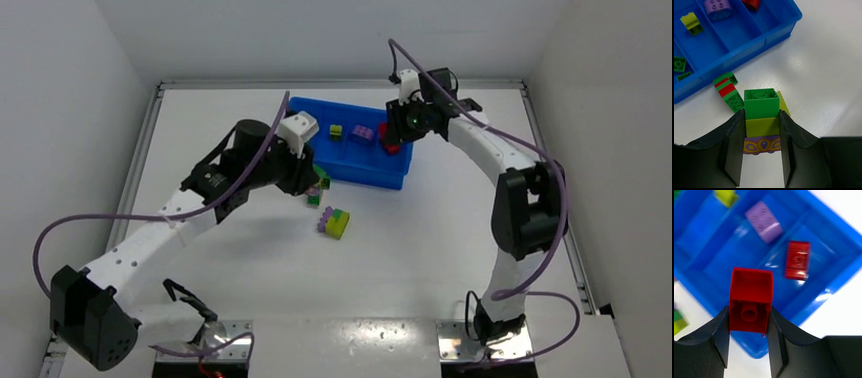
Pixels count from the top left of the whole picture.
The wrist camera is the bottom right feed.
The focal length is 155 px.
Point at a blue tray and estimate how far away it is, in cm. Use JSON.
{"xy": [830, 233], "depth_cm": 20.7}
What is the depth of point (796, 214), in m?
0.24
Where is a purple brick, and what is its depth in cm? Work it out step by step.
Location: (764, 221)
Endpoints: (752, 206), (775, 238)
Apparent span = √((775 − 752)² + (238 − 206)²) = 39 px
Actual span ≈ 5.9 cm
Distance = focal length × actual span / apparent span = 155 × 5.9 / 39 = 23.4 cm
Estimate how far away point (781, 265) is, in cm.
26.7
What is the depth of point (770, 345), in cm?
10.5
